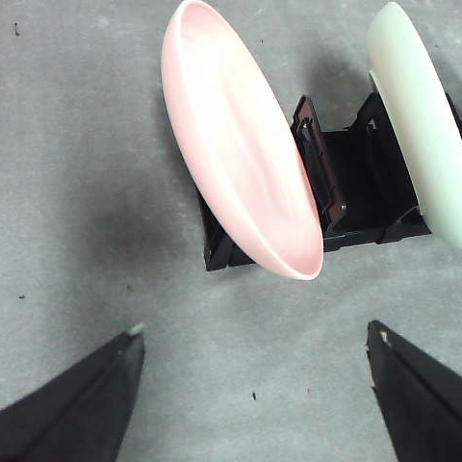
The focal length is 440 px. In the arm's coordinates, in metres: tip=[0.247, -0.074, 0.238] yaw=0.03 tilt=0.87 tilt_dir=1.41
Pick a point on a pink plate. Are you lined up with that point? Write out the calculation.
Pink plate: at (233, 134)
Spot straight below the gripper: (191, 416)
Offset right in the image ≈ 0.013 m
Offset up in the image ≈ 0.195 m
Image right, in the arm's axes = (cos(yaw), sin(yaw)) = (cos(0.03), sin(0.03)) = (1.000, 0.030)
Image up, in the arm's axes = (-sin(yaw), cos(yaw)) = (-0.030, 1.000)
Move = offset right × image right + offset up × image up = 0.013 × (1.000, 0.030) + 0.195 × (-0.030, 1.000) = (0.007, 0.195) m
New position = tip + move = (0.247, -0.074) + (0.007, 0.195) = (0.254, 0.121) m
Distance to move = √(0.007² + 0.195²) = 0.195 m
Lined up (within 0.02 m)? 0.195 ≥ 0.02, so no
